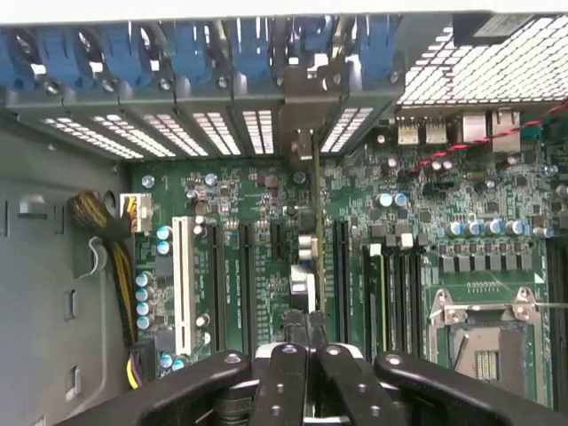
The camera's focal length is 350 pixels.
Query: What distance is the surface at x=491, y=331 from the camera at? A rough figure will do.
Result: 9 inches
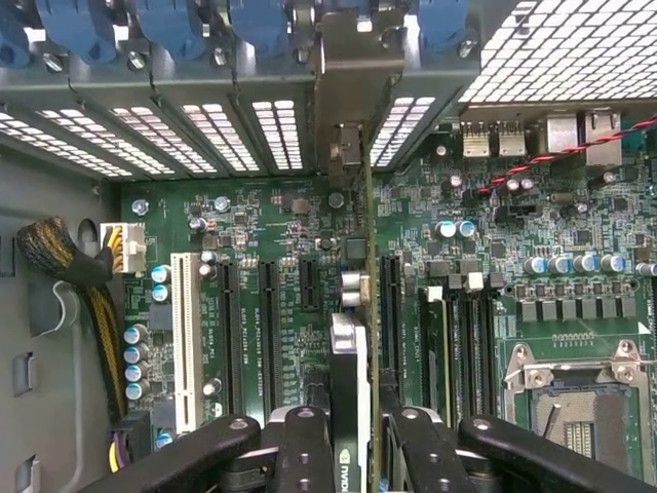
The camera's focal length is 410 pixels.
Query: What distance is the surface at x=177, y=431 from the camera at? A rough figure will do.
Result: 8 inches
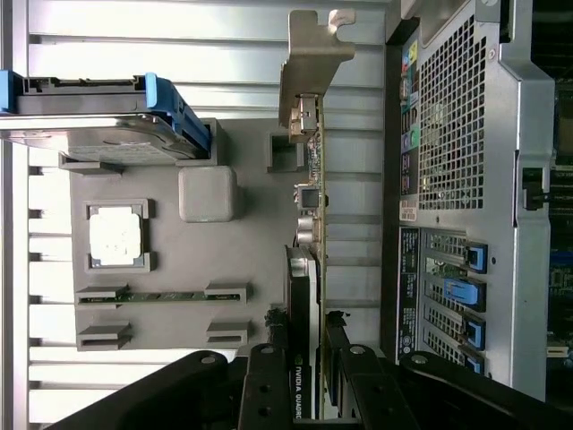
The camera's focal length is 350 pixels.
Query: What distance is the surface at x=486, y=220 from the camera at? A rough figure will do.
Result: 7 inches
